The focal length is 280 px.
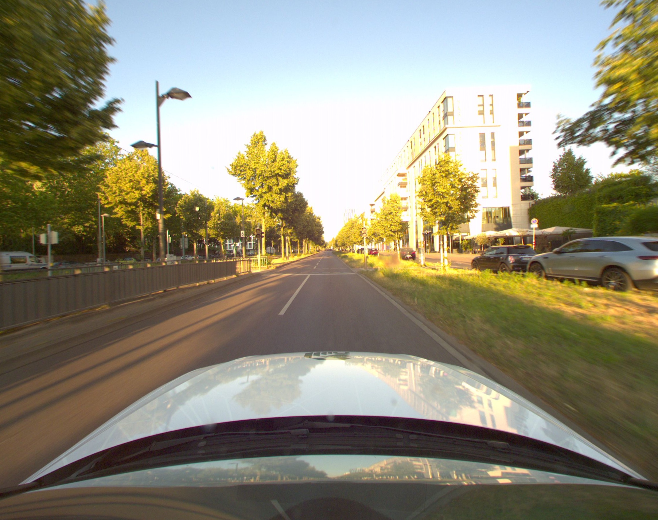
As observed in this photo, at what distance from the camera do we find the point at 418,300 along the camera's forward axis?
24.4 ft

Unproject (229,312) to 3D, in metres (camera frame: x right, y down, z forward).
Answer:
(-2.43, 1.26, 6.76)

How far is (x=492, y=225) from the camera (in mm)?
43367

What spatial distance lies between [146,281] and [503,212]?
184ft

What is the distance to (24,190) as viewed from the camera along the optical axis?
81.0 ft

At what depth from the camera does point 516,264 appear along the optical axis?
12.5 meters

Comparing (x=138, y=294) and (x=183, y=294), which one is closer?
(x=138, y=294)

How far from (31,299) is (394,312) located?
6823mm

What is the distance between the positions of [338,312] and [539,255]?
29.3 feet

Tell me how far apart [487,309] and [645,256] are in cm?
510

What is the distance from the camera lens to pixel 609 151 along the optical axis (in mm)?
5364

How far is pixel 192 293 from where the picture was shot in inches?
354

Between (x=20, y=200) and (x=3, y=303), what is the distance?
3086 cm

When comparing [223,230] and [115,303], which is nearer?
[115,303]

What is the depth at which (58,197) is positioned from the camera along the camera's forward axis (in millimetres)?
34342

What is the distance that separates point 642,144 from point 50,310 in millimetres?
11043

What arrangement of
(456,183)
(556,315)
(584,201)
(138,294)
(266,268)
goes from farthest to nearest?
(584,201)
(266,268)
(456,183)
(138,294)
(556,315)

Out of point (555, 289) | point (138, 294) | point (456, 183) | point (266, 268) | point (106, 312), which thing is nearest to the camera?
point (106, 312)

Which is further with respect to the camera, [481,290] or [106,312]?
[481,290]

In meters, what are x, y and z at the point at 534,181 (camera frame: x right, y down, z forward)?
(31.58, -12.04, 43.03)

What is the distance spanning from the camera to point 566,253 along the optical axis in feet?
31.5

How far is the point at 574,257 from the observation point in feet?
30.3

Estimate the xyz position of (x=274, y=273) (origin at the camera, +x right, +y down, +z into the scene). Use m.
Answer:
(-3.69, 0.86, 18.50)
